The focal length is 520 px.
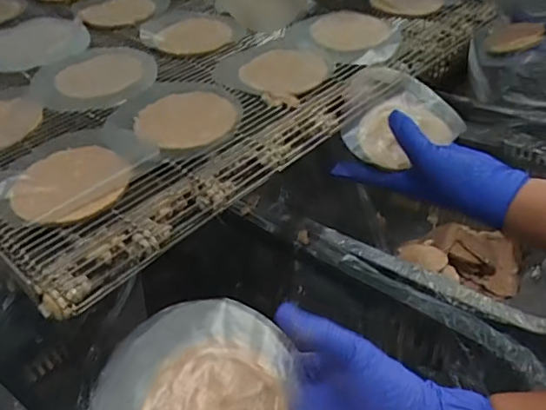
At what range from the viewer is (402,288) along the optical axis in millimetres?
512

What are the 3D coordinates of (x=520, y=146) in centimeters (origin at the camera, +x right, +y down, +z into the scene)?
(35.6, -8.5, 75.1)

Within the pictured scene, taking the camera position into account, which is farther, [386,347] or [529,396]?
[386,347]

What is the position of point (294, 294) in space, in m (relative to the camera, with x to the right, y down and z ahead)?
(0.025, 0.107, 0.619)

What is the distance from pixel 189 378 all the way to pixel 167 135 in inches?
8.41

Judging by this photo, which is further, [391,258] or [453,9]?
[453,9]

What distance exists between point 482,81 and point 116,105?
0.738 m

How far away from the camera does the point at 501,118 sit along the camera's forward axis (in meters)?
0.743

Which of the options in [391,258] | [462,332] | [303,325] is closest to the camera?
[303,325]

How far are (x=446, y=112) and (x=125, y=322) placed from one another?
1.568ft

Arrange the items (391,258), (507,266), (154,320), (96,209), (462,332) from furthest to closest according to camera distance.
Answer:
(507,266)
(391,258)
(462,332)
(96,209)
(154,320)

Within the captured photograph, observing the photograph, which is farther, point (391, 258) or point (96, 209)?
point (391, 258)

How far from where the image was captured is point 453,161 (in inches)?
16.86

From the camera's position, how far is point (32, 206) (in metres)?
0.376

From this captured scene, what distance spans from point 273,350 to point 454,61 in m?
0.808

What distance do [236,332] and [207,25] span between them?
399 mm

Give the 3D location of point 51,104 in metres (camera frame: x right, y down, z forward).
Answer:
(-0.211, -0.096, 0.497)

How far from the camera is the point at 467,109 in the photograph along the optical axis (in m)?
0.753

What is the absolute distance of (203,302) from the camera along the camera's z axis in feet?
1.083

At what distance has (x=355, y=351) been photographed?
0.287 m

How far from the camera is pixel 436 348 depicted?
1.646 feet

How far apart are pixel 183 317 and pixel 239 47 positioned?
0.343 metres

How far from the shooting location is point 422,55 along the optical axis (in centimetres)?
56.8
